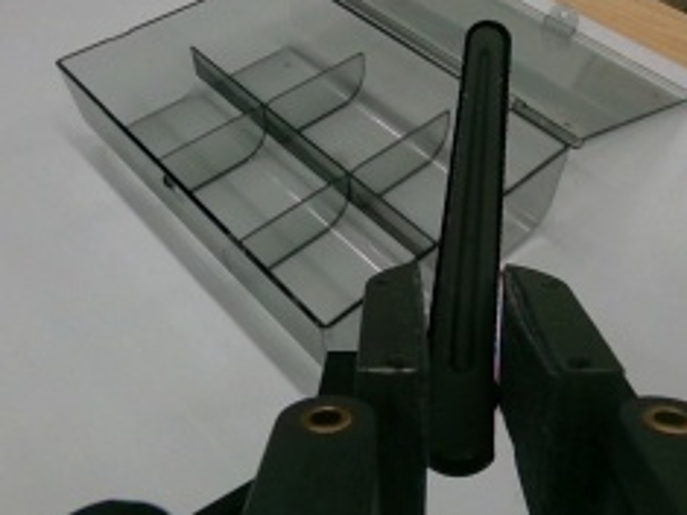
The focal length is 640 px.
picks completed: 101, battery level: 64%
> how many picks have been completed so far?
101 picks
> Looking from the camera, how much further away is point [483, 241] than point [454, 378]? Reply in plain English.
Compared with point [454, 378], point [483, 241] is farther from the lens by 2.1 cm.
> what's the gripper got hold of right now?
it's holding a long dark bar with rounded ends between its two jaws.
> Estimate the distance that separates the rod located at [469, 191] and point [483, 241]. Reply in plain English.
Between the rod located at [469, 191] and point [483, 241], the distance is 1.5 cm.
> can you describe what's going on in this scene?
a black gripper is holding a dark, round-ended bar upright in view over a pale surface. behind it sits an open see-through container with dividers and a hinged lid, and its compartments look empty. a bit of wood-coloured surface shows in the top right corner.
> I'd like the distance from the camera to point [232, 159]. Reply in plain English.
Relative to the camera, point [232, 159] sits at a depth of 29.4 cm.
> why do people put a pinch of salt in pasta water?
it seasons the pasta as it cooks so it doesn't taste bland.
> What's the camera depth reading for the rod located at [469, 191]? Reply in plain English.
In camera coordinates, the rod located at [469, 191] has a depth of 12.4 cm.
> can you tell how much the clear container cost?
no, i can't tell its price from a photo.
